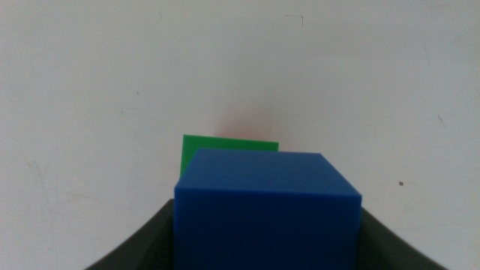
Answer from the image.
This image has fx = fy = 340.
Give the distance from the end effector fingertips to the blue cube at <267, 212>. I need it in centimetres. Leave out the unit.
2.5
